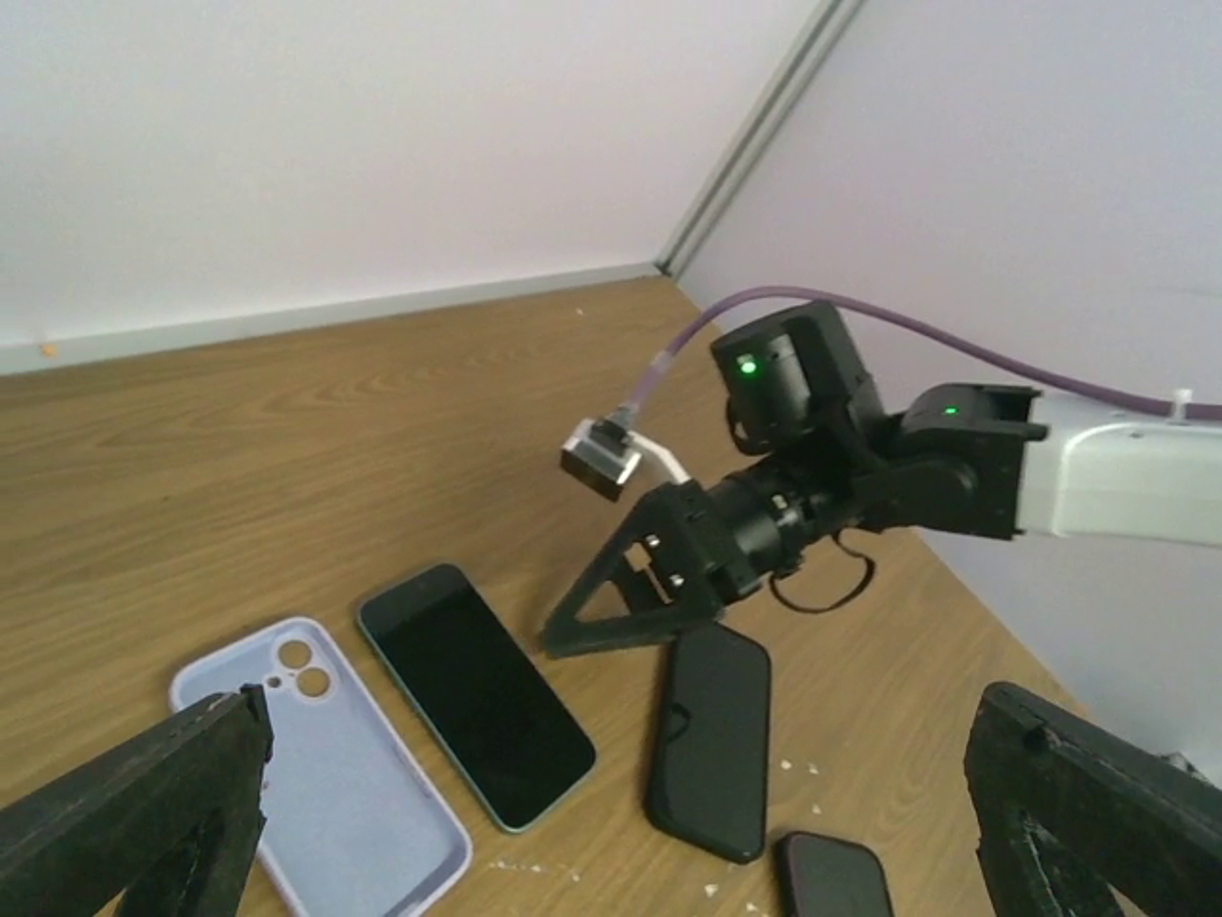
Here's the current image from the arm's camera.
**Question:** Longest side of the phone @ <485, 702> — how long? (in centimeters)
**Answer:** 14.5

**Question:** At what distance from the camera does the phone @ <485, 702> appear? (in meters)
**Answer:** 0.403

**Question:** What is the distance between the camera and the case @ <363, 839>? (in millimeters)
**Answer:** 335

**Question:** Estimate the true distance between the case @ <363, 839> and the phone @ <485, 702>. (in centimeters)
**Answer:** 9.1

